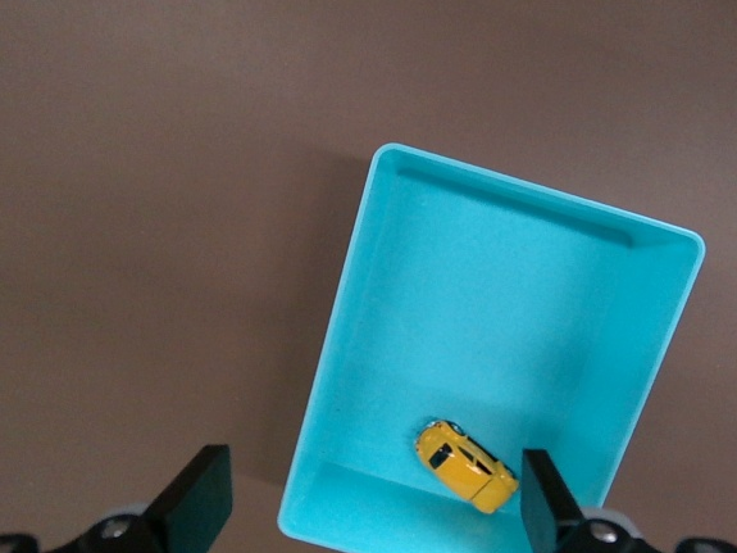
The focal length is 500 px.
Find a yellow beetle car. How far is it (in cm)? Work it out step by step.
Pixel: (471, 472)
Edges: (422, 431), (506, 501)
Size in pixels = sqrt((506 - 422)**2 + (501 - 431)**2) = 109 px
Real size ~ 10.2 cm
Distance from the camera = focal length * real size / size in pixels = 500 * 10.2 / 109 = 46.8 cm
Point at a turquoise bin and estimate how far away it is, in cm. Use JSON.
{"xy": [508, 308], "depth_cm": 45.8}
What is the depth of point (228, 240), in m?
0.457
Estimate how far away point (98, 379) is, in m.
0.484
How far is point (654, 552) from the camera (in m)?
0.106
